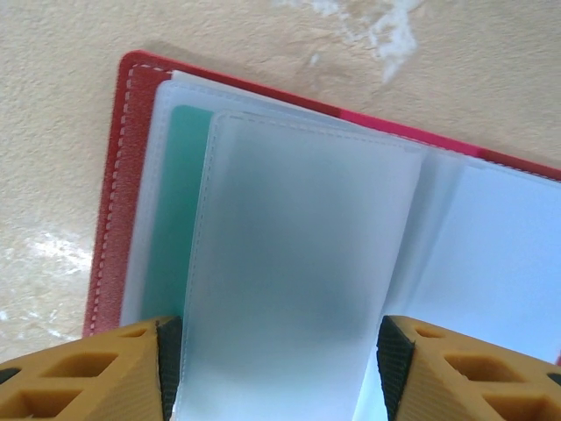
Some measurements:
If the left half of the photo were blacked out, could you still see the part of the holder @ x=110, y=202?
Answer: No
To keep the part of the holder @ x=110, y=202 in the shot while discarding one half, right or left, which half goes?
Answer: Right
